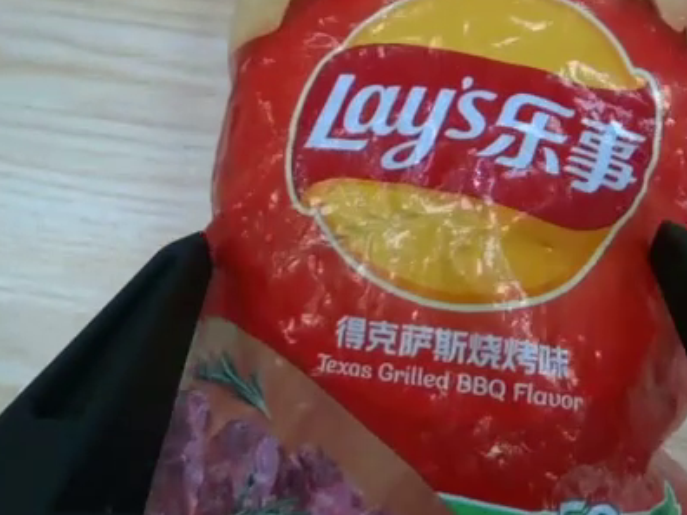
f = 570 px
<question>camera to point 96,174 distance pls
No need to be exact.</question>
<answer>About 19 centimeters from the camera.</answer>
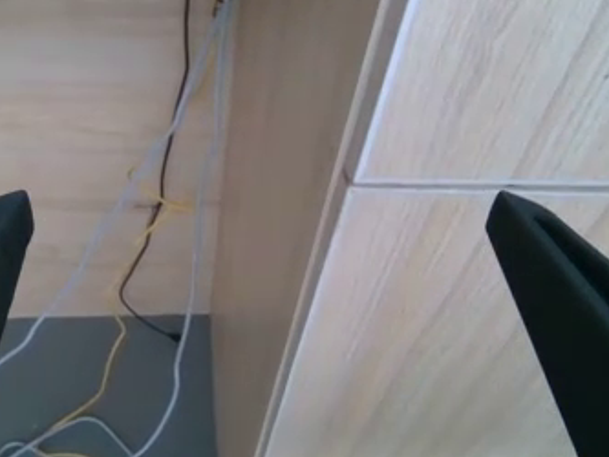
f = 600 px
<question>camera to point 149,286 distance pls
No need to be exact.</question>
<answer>About 105 centimeters from the camera.</answer>
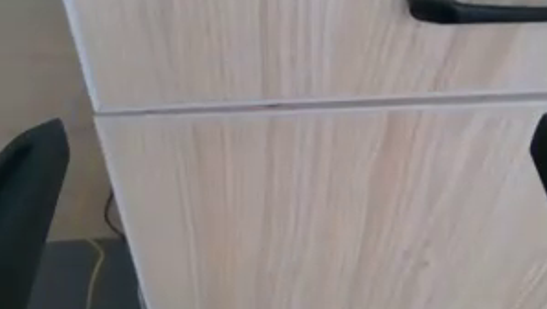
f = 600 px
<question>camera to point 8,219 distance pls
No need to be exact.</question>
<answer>About 9 centimeters from the camera.</answer>
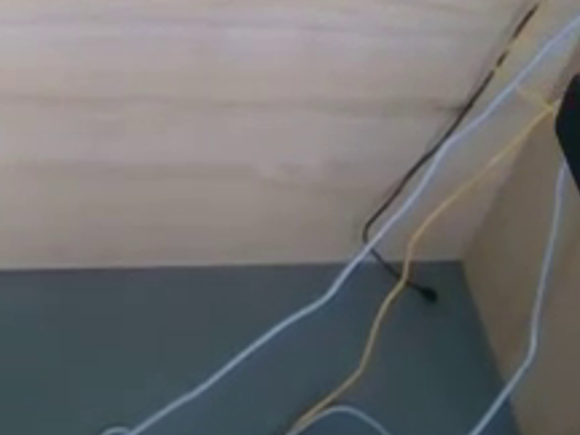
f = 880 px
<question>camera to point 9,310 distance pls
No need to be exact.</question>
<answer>About 105 centimeters from the camera.</answer>
